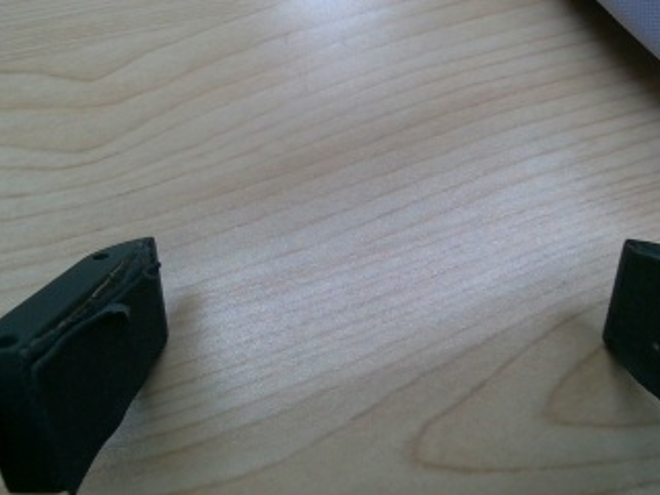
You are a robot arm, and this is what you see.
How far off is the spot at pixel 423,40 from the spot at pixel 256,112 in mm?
That's roughly 54 mm.
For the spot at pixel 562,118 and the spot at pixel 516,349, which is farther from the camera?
The spot at pixel 562,118 is further away.
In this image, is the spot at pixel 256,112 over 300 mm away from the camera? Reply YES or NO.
NO
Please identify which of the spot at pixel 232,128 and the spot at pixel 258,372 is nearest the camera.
Pretty sure it's the spot at pixel 258,372.
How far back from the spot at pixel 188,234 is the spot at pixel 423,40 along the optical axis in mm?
Estimated 24 mm.
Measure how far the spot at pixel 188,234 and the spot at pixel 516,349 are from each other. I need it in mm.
Close to 78 mm.
